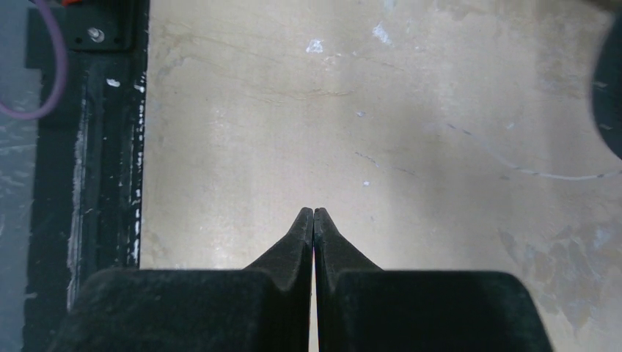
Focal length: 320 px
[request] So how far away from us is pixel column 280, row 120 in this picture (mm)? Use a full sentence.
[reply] Pixel column 280, row 120 appears at a camera distance of 328 mm.
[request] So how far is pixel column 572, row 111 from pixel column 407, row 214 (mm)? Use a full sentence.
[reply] Taking depth into account, pixel column 572, row 111 and pixel column 407, row 214 are 197 mm apart.
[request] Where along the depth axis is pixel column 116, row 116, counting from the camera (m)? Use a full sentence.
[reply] The distance between the lens and pixel column 116, row 116 is 0.331 m.
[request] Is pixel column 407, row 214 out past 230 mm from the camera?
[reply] Yes
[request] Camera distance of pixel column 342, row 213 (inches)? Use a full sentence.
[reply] From where the picture was taken, pixel column 342, row 213 is about 12.6 in away.
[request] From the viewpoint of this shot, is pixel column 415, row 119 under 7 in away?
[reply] No
